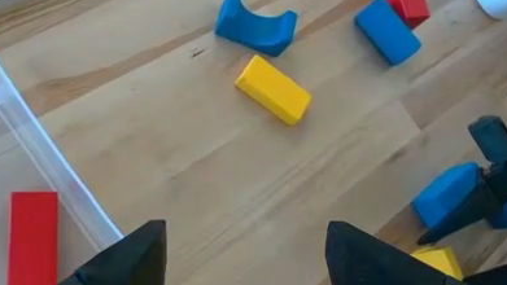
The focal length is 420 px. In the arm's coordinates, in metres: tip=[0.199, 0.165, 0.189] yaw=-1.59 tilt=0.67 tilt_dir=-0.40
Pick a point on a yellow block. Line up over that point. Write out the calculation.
Yellow block: at (262, 82)
Where the gripper would land: (149, 269)
Gap right in the picture ≈ 0.085 m
Gap up in the picture ≈ 0.153 m
Picture right, in the arm's axes = (cos(yaw), sin(yaw)) = (cos(-1.59), sin(-1.59)) = (-0.019, -1.000)
Picture up, in the arm's axes = (-sin(yaw), cos(yaw)) = (1.000, -0.019)
Move = gap right × picture right + gap up × picture up = 0.085 × (-0.019, -1.000) + 0.153 × (1.000, -0.019) = (0.151, -0.088) m
Goal = tip + move = (0.199, 0.165) + (0.151, -0.088) = (0.350, 0.077) m
Length of the move = √(0.151² + (-0.088)²) = 0.175 m
Lined up before moving (within 0.02 m)? 0.175 ≥ 0.02, so no
